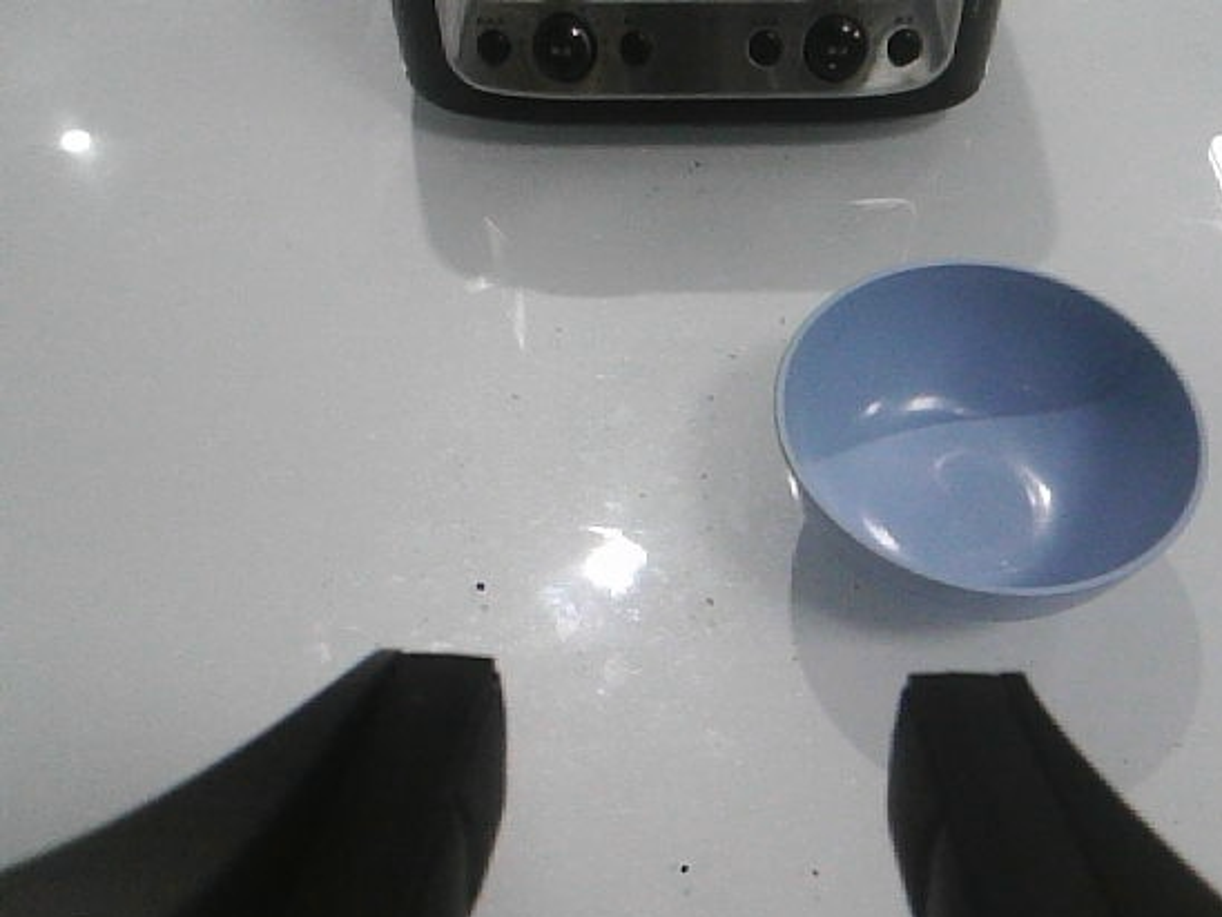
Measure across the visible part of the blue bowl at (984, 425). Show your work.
Actual size ≈ 13.3 cm
Edge pixels: (818, 311), (1160, 551)
Size in the image = √((1160 − 818)² + (551 − 311)²) = 418 px
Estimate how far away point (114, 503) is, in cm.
38.8
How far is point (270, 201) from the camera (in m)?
0.480
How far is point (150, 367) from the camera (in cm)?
42.4
